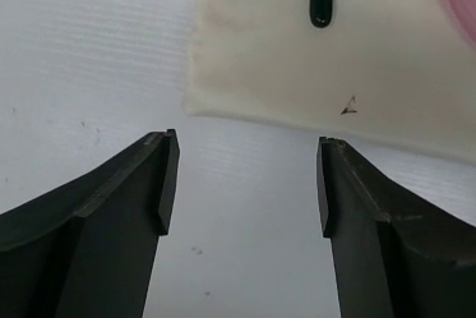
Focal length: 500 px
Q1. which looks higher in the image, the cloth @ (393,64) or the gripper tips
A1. the cloth @ (393,64)

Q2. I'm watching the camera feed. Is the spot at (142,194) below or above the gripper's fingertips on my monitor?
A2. below

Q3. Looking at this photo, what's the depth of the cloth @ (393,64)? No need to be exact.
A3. about 34 cm

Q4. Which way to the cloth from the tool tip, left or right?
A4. right

